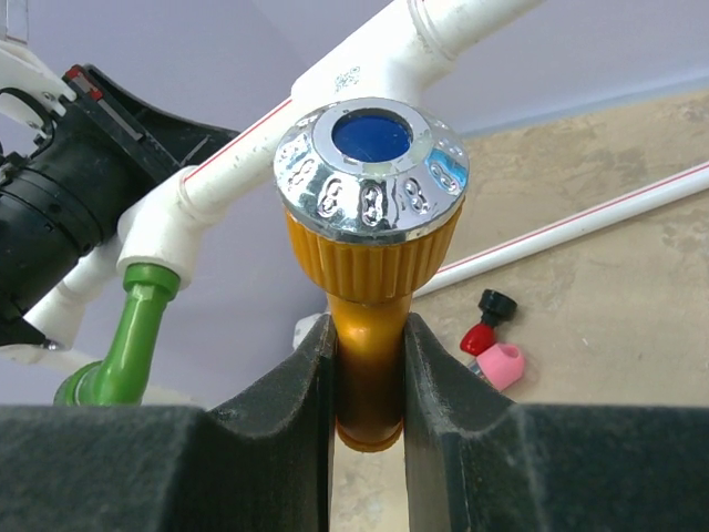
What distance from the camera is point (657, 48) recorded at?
542mm

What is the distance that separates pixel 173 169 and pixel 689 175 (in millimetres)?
485

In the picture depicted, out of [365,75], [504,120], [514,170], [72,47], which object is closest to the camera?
[365,75]

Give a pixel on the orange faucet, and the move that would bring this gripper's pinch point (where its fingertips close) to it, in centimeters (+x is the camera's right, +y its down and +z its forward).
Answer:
(371, 267), offset (-0.2, -1.7, -5.4)

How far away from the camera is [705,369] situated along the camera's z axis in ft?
1.27

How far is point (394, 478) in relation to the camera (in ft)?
1.75

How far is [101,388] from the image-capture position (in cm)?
22.3

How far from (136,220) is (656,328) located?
0.44 metres

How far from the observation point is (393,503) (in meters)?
0.52

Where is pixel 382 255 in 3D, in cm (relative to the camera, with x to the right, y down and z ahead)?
(0.6, -0.2, 9.3)

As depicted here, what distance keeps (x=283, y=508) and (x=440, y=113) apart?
31.03 inches

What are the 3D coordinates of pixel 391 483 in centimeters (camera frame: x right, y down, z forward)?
(4.2, 24.4, 53.3)

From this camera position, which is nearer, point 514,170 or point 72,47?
point 72,47

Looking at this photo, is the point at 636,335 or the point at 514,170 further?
the point at 514,170

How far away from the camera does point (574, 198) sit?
56.6 centimetres

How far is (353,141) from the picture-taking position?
0.09m

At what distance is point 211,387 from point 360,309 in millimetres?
632

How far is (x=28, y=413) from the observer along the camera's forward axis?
3.6 cm
